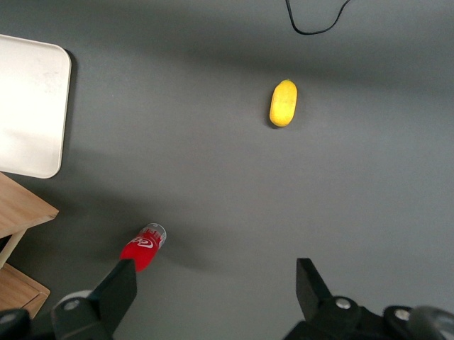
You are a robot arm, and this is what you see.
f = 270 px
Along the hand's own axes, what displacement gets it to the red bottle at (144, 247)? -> 5.6 inches to the left, 4.8 inches down, 12.2 inches forward.
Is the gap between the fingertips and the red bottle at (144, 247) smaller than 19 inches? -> Yes.
